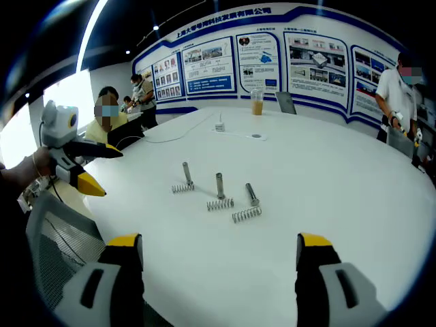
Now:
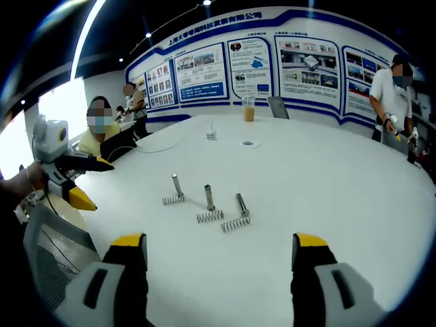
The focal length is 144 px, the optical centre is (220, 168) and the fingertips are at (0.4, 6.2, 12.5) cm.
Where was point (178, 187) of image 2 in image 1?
[188, 175]
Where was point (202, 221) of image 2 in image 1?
[212, 209]
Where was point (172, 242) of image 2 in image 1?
[181, 230]
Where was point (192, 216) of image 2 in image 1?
[202, 204]
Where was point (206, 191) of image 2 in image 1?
[217, 179]
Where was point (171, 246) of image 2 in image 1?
[179, 234]
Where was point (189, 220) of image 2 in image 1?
[198, 208]
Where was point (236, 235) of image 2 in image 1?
[245, 226]
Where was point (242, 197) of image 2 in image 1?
[251, 187]
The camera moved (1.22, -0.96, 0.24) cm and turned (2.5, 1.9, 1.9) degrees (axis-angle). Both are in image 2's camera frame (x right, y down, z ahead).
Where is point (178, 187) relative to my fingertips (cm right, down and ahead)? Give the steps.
In image 1: (188, 175)
Lens distortion: small
Corrected for the turn = (188, 175) rotated by (-2.5, -1.9, -1.9) degrees = (183, 183)
Shift in x = 183 - 178 = 5 px, too small to triangulate
Depth by eye ~ 31.4 cm
Right of the camera ~ -9.6 cm
Down from the camera ~ 4.2 cm
Offset = (right, down, depth) - fingertips = (-9.6, 4.2, 31.4) - (0.4, 6.2, 12.5) = (-10.0, -2.0, 18.9) cm
Is that point where the fingertips would close? no
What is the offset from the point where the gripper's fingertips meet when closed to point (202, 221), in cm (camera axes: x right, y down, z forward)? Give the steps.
In image 1: (212, 209)
Lens distortion: small
Corrected for the turn = (212, 209) rotated by (-2.5, -1.9, -1.9) degrees = (209, 216)
Shift in x = 209 - 202 = 7 px, too small to triangulate
Depth by eye ~ 25.8 cm
Right of the camera ~ -3.4 cm
Down from the camera ~ 10.1 cm
Offset = (right, down, depth) - fingertips = (-3.4, 10.1, 25.8) - (0.4, 6.2, 12.5) = (-3.8, 3.9, 13.3) cm
Is that point where the fingertips would close? no
